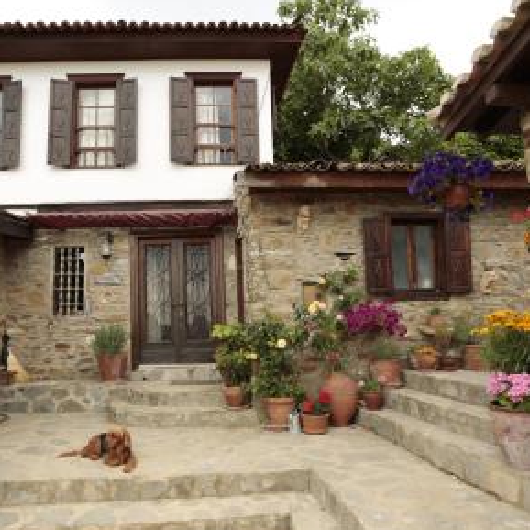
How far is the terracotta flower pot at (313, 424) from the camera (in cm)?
491.4
